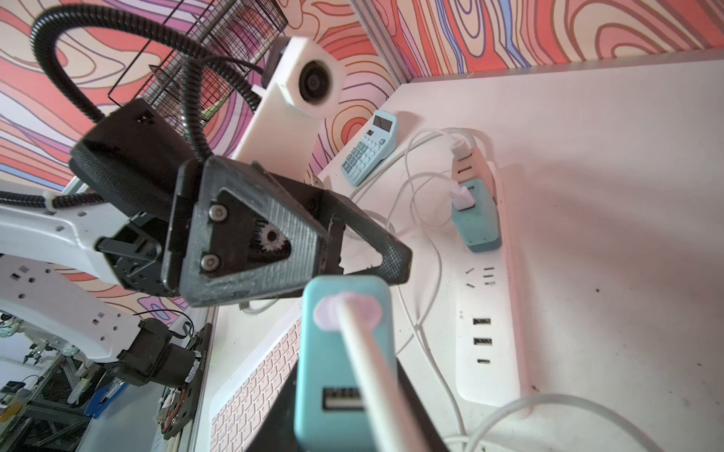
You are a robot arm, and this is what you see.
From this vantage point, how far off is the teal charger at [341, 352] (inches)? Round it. 3 in.
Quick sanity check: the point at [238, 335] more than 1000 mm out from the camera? Nope.
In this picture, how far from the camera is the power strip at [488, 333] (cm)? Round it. 20 cm.
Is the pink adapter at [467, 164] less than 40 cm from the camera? Yep.
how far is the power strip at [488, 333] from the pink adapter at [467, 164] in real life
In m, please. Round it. 0.14 m.
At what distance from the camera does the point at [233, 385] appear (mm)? 397 mm.
